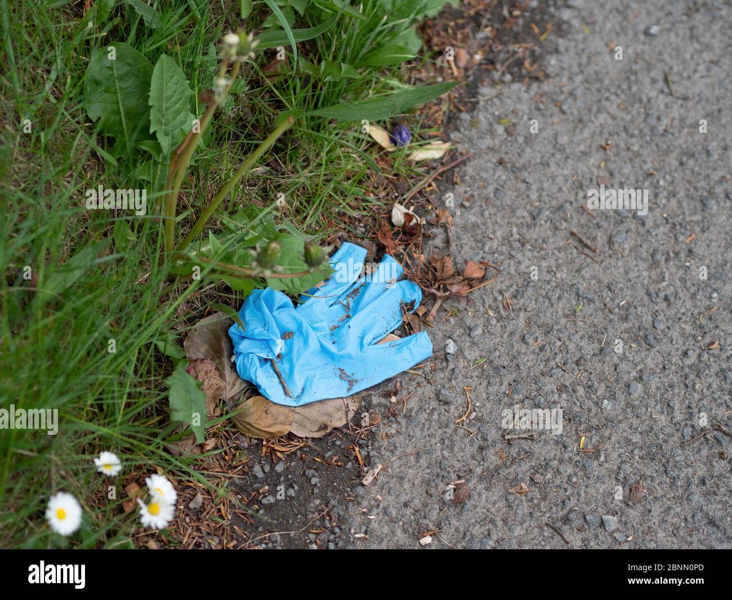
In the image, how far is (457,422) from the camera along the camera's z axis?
231 cm

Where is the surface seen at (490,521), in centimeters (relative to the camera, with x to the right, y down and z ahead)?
(43, 76, 212)

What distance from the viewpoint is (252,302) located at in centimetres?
237

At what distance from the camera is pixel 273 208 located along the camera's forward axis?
8.39 feet

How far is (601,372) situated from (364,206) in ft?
4.00

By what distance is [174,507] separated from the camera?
2.01 meters

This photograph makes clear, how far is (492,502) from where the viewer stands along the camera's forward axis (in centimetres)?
216

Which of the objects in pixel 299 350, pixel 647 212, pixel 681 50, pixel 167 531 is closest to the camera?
pixel 167 531

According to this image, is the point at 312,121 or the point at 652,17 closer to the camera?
the point at 312,121

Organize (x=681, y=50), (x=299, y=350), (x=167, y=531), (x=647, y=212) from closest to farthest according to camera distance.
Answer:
(x=167, y=531)
(x=299, y=350)
(x=647, y=212)
(x=681, y=50)

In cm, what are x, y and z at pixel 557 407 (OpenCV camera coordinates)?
(73, 41, 237)

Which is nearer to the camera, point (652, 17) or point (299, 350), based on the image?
point (299, 350)

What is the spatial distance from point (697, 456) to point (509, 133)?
1690 millimetres

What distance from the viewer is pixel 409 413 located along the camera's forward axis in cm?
232

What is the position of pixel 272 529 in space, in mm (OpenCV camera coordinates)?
(-310, 762, 2057)

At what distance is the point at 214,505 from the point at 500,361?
1.19 metres

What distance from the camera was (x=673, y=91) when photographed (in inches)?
129

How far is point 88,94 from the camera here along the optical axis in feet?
7.07

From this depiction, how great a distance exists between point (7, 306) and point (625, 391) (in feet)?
7.15

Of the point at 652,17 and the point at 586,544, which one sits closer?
the point at 586,544

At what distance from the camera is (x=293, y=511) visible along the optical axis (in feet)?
6.89

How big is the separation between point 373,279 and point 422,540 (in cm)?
102

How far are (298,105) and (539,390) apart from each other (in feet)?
5.18
